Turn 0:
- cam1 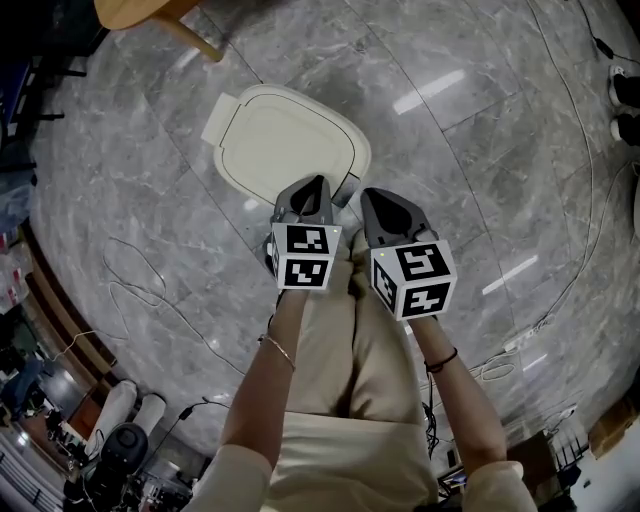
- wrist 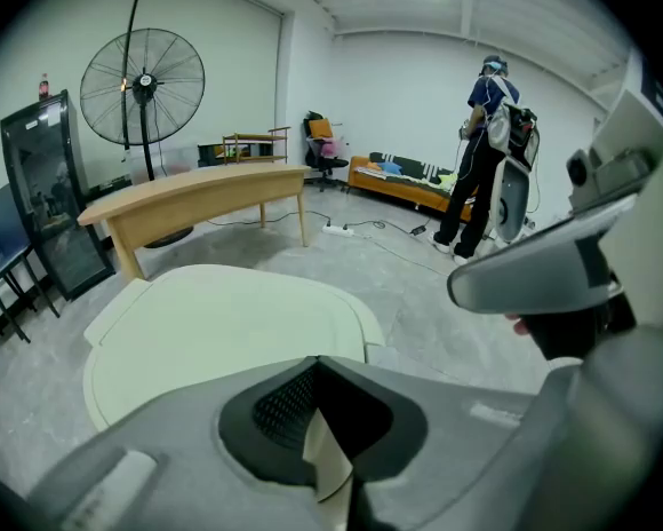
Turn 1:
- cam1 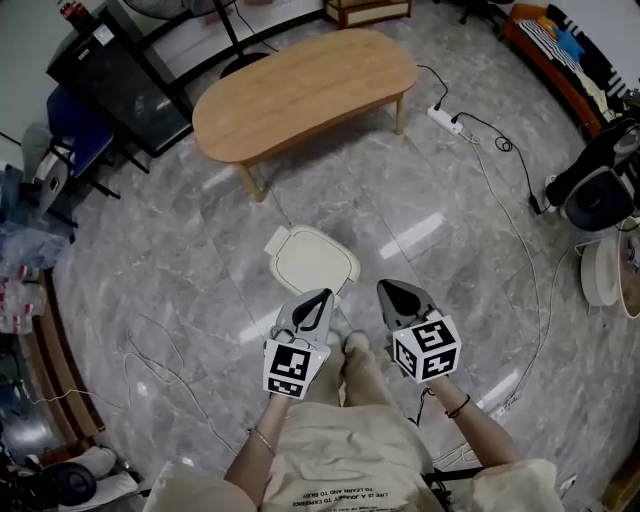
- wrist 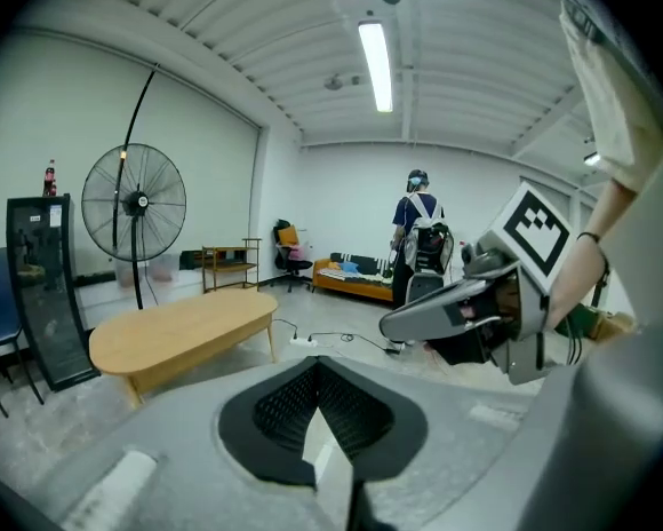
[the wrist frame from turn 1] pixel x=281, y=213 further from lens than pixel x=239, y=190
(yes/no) Yes
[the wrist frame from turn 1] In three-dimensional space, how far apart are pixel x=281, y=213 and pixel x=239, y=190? Around 86.5 centimeters, point to point.
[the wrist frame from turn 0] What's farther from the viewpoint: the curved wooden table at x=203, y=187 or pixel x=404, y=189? Looks like pixel x=404, y=189.
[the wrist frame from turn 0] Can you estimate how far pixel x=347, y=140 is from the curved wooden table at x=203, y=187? I get 282.5 centimeters.
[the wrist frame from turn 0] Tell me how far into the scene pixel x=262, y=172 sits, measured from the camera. Maybe 55.4 centimeters.
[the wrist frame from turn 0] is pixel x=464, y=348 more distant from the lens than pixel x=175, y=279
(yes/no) Yes
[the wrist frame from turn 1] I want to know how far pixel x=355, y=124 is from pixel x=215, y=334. That's roughly 346.7 centimeters.
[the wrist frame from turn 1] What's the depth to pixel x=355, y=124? Close to 254.8 centimeters.
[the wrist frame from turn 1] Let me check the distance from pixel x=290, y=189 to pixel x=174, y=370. approx 316.6 centimeters
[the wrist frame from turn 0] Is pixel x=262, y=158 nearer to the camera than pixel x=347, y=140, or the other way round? Going with pixel x=262, y=158.
